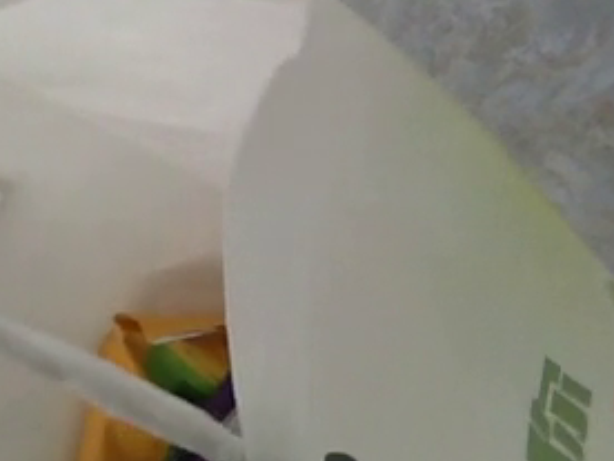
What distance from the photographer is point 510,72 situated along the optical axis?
0.406 m

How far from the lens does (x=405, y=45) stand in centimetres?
44.9

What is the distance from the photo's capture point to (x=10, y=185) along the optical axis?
8.16 inches

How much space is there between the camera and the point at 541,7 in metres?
0.407

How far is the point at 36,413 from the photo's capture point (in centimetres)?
24.1

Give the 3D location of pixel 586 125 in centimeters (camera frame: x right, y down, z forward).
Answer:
(11.8, -4.5, 37.3)

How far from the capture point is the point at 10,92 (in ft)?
0.615

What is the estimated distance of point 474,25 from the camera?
42.7 centimetres

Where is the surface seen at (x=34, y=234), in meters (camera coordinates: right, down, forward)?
(-0.069, 0.001, 0.218)

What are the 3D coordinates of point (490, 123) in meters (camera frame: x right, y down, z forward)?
(0.084, -0.049, 0.401)

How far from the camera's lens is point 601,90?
374 mm

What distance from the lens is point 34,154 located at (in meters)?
0.202
